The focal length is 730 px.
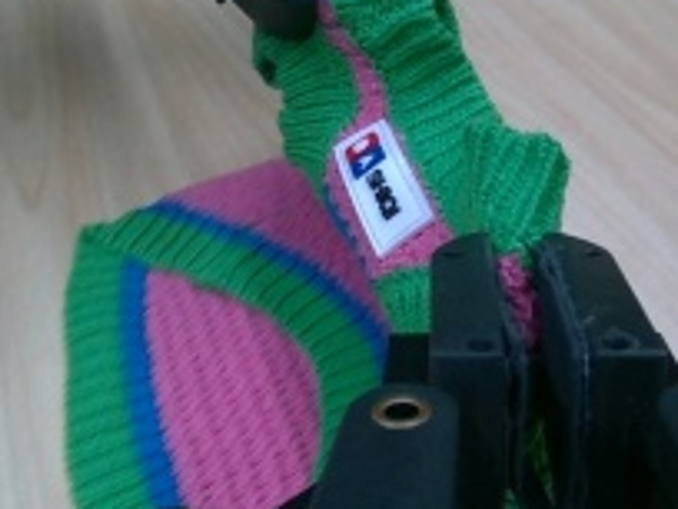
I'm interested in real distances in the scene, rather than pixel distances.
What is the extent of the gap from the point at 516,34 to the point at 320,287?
15.5 cm

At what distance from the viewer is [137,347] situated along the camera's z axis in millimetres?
214

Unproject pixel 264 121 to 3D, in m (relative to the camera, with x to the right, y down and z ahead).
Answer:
(-0.026, -0.049, 0.274)

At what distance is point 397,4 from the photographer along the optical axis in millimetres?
164

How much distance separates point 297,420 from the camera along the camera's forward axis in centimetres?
19.1

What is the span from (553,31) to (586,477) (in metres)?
0.26

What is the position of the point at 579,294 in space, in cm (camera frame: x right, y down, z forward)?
(2.9, 0.5, 8.4)

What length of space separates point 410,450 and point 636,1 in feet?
1.00

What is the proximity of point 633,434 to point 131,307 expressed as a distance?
175mm

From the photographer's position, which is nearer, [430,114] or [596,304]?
[596,304]

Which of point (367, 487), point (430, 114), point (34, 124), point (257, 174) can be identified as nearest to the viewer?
point (367, 487)

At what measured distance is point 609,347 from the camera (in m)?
0.07

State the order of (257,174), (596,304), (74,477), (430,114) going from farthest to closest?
(257,174), (74,477), (430,114), (596,304)

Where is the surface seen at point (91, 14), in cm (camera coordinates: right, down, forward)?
(-10.6, -10.5, 33.4)

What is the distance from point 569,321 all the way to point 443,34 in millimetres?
98

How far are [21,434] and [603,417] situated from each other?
17.2 centimetres

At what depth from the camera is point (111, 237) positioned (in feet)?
0.79

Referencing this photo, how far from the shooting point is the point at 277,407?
19.4 cm

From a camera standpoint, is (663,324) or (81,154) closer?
(663,324)

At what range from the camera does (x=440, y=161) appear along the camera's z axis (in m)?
0.15

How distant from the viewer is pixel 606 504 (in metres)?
0.07

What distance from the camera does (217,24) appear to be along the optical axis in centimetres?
31.9
